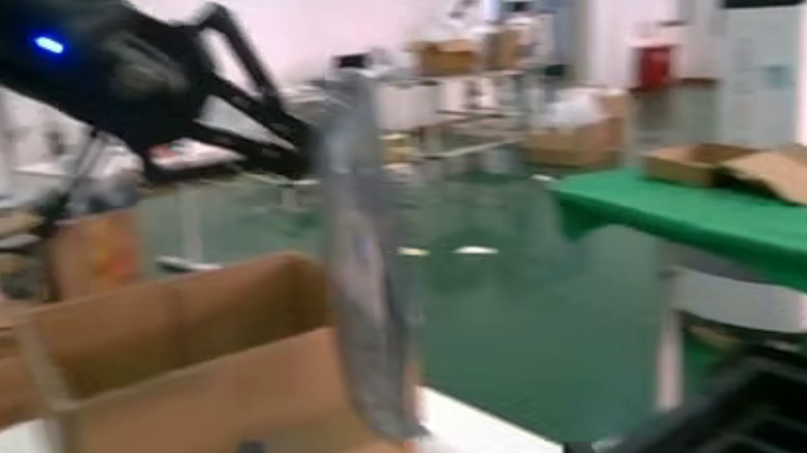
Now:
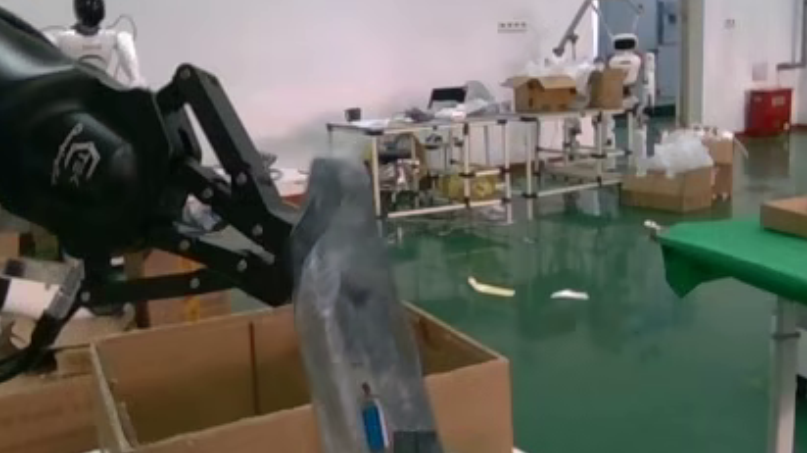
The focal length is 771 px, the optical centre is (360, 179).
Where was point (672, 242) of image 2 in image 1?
[564, 194]
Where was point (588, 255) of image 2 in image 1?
[492, 212]
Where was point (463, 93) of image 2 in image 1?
[366, 59]
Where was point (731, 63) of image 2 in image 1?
[620, 22]
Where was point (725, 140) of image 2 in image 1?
[616, 96]
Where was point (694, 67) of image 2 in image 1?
[585, 27]
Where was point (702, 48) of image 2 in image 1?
[591, 7]
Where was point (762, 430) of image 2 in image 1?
[652, 362]
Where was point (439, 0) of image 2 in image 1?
out of view
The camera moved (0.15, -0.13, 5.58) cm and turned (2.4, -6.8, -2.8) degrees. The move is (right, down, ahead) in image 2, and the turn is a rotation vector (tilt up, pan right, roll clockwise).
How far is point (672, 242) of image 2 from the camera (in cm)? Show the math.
Same point in image 1: (564, 194)
Lens distortion: small
Corrected for the turn = (564, 194) rotated by (-2.4, 6.8, 2.8) degrees = (664, 240)
Parallax in x = 664 - 672 = -8 px, too small to triangulate
Estimated depth ≈ 160.8 cm
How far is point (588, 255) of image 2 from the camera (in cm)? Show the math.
Same point in image 1: (492, 212)
Lens distortion: small
Corrected for the turn = (492, 212) rotated by (-2.4, 6.8, 2.8) degrees = (586, 255)
Parallax in x = 586 - 588 = -2 px, too small to triangulate
Estimated depth ≈ 412.4 cm
